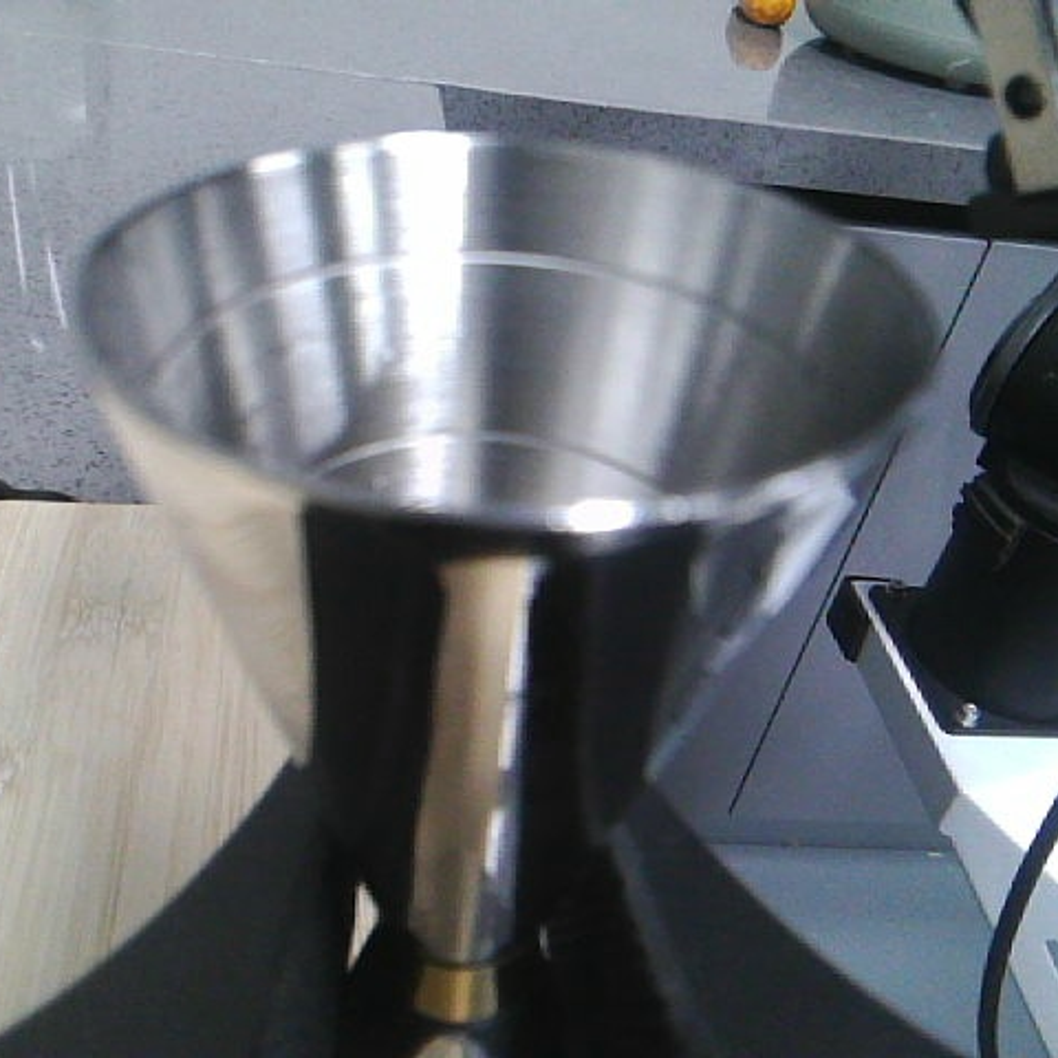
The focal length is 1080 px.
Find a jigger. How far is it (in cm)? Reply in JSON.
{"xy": [494, 424], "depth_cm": 11.9}
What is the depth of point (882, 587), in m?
0.481
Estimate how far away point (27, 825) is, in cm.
19.8
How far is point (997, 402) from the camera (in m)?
0.393
